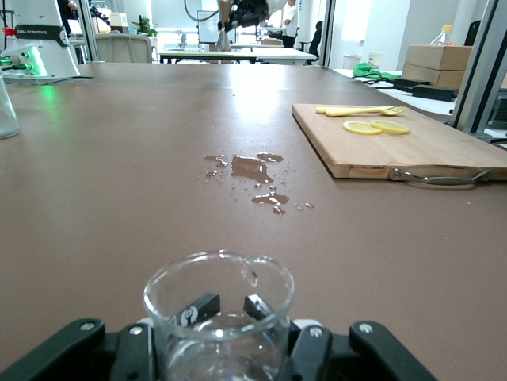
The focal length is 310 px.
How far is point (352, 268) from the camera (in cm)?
20.9
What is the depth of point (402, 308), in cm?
17.9
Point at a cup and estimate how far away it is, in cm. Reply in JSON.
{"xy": [217, 305], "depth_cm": 17.5}
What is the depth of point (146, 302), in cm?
15.7
